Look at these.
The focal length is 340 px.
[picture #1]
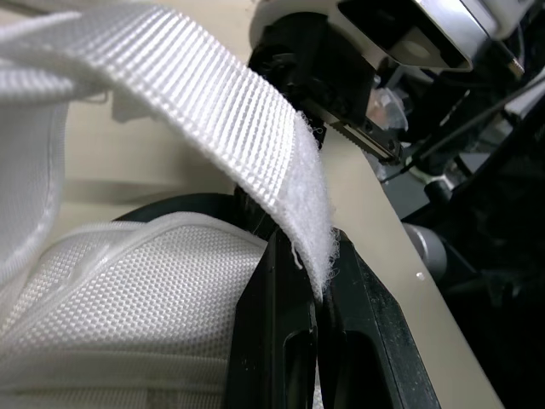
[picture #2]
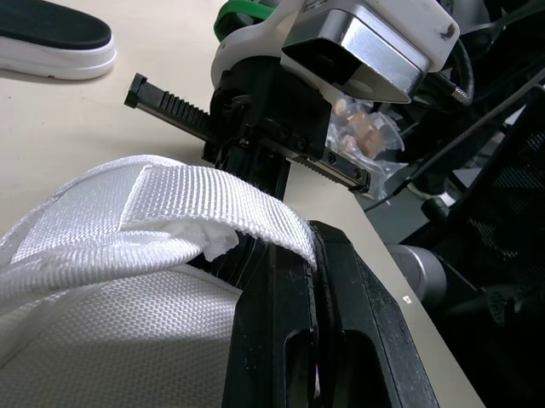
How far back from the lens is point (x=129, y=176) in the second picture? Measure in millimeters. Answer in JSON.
{"answer_mm": 76}

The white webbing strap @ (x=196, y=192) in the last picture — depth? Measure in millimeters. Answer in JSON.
{"answer_mm": 71}

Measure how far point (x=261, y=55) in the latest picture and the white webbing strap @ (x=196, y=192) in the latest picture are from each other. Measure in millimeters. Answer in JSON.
{"answer_mm": 99}

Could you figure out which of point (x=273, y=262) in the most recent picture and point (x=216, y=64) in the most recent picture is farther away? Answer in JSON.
{"answer": "point (x=216, y=64) in the most recent picture"}

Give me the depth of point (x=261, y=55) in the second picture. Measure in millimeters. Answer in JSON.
{"answer_mm": 146}

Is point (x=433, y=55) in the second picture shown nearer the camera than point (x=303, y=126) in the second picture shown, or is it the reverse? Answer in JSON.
{"answer": "point (x=433, y=55) in the second picture shown"}

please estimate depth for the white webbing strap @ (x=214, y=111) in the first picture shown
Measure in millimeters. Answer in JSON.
{"answer_mm": 58}

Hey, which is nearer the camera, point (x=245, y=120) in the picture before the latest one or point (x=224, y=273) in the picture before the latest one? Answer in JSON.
{"answer": "point (x=245, y=120) in the picture before the latest one"}

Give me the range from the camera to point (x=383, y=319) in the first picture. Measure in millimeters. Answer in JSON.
{"answer_mm": 61}

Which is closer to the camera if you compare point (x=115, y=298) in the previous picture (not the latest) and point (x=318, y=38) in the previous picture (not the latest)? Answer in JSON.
{"answer": "point (x=115, y=298) in the previous picture (not the latest)"}

